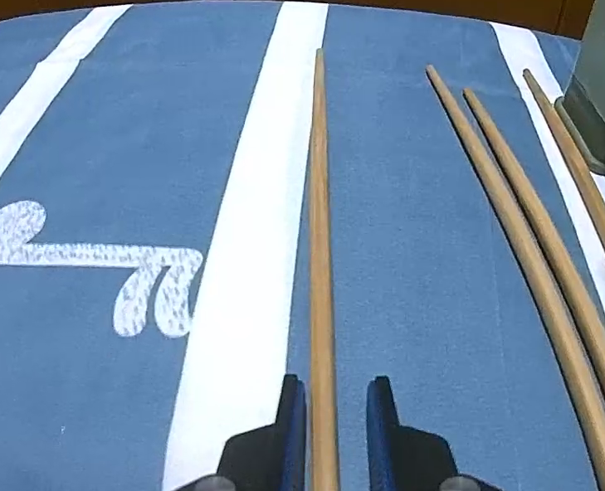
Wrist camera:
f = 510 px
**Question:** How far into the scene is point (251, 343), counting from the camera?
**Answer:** 142 millimeters.

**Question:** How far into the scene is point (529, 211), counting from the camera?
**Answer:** 179 millimeters.

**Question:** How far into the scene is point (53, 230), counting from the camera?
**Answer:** 171 millimeters.

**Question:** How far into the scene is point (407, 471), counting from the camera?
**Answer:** 81 millimeters.

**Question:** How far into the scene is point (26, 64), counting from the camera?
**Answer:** 261 millimeters.

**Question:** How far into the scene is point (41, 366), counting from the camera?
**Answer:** 135 millimeters.

